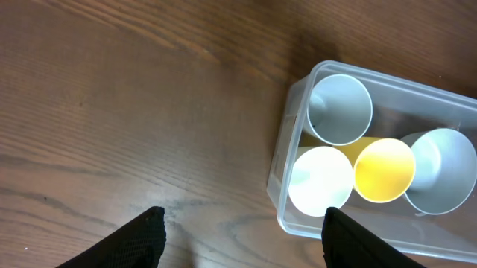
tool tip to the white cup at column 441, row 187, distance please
Approximately 15.6 inches.

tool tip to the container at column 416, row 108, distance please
Approximately 13.8 inches.

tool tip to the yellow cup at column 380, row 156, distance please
Approximately 9.9 inches.

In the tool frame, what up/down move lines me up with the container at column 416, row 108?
1.7 inches down.

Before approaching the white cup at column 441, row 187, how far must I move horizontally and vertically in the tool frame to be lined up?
11.7 inches right, 6.1 inches down.

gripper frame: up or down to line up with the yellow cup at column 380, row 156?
Down.

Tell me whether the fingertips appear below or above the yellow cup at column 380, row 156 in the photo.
Below.

